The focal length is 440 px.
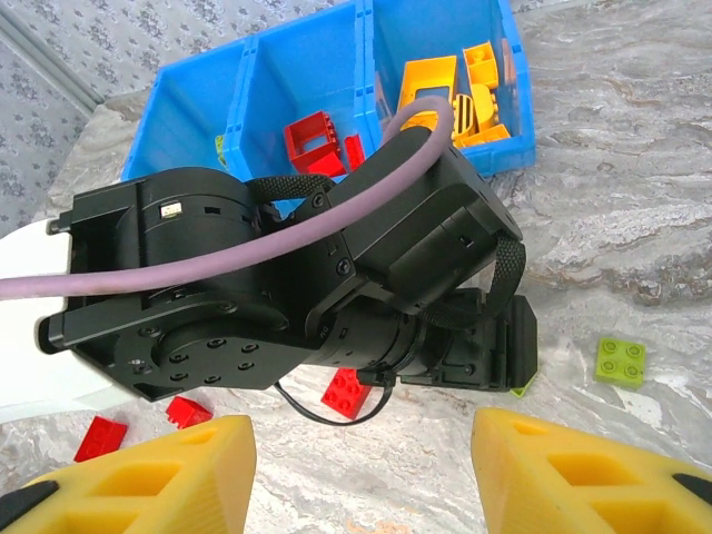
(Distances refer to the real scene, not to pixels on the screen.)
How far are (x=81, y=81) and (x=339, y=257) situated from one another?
3.119 ft

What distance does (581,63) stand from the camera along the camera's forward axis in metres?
0.506

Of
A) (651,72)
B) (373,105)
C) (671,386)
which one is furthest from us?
(651,72)

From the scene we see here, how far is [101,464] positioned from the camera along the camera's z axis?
2.73 inches

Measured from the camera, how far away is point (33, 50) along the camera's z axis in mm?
788

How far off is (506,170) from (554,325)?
164 millimetres

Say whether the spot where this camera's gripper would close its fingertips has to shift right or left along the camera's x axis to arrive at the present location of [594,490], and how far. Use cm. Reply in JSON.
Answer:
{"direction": "right", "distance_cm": 3.1}

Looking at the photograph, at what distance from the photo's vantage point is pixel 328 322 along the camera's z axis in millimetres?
186

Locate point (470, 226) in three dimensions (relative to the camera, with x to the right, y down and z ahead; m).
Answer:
(0.043, -0.016, 0.167)

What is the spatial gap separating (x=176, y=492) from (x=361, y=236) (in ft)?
0.389

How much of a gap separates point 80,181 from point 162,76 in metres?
0.290

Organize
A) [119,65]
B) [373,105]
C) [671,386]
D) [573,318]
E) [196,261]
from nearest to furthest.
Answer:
[196,261] < [671,386] < [573,318] < [373,105] < [119,65]

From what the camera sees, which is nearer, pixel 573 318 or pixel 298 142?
pixel 573 318

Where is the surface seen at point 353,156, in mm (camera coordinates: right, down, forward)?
(-5, -134, 523)

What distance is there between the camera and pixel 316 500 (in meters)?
0.379

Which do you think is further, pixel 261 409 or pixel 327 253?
pixel 261 409

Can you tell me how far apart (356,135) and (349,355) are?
38.8 cm

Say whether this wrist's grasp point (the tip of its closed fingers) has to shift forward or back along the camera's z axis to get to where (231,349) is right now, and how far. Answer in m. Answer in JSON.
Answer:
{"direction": "forward", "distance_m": 0.058}

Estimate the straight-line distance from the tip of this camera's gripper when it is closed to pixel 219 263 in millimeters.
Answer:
69

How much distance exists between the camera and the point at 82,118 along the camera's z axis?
892mm

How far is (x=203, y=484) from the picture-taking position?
66mm

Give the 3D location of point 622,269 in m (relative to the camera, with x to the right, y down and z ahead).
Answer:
(0.235, 0.002, 0.383)

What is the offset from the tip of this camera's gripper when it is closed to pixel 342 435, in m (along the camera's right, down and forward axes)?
(-0.015, 0.119, 0.304)

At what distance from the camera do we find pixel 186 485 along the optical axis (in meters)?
0.063

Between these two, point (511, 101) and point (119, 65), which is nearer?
point (511, 101)

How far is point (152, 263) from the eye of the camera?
14.5 cm

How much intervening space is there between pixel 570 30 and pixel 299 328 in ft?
1.845
